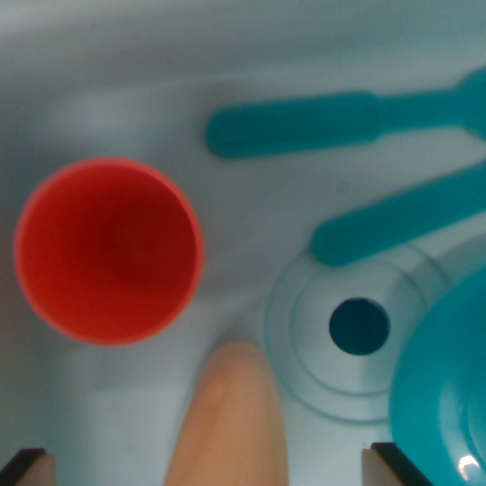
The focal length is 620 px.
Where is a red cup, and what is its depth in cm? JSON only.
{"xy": [109, 243], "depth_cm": 18.5}
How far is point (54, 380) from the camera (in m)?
0.181
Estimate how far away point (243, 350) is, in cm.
17.5
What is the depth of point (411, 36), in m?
0.167
